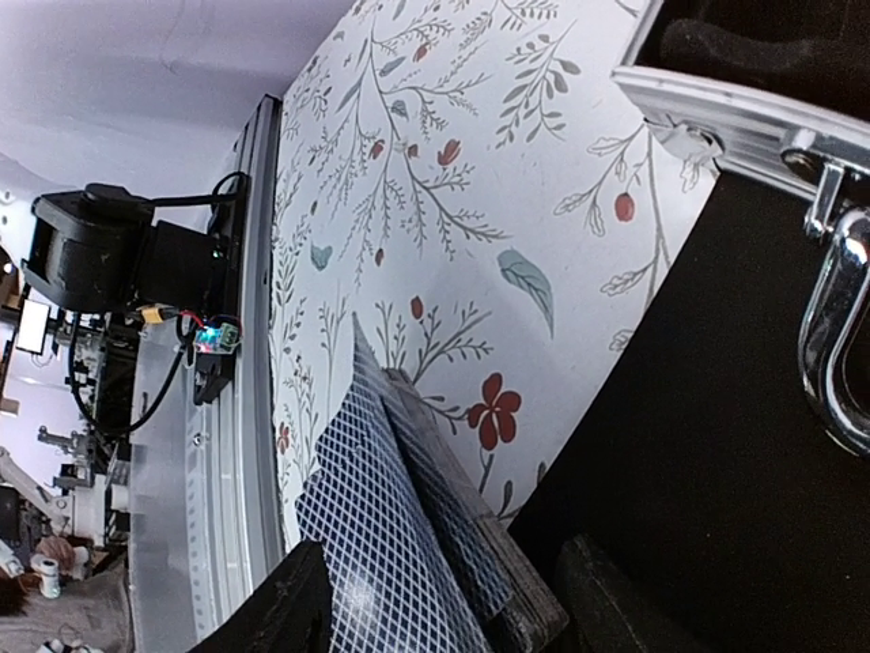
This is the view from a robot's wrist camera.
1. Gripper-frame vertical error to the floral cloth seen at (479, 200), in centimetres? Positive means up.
+6.1
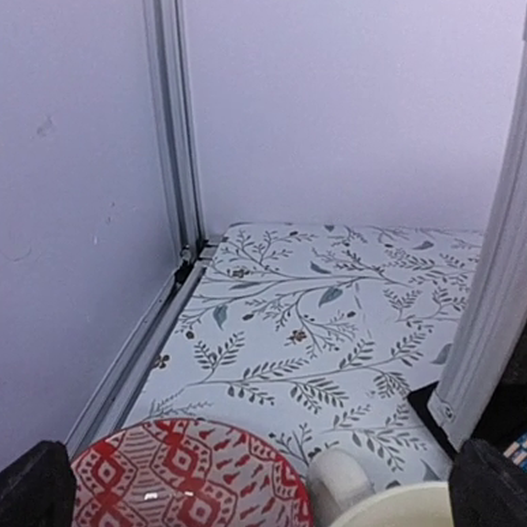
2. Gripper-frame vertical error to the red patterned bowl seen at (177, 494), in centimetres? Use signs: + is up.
-12.7
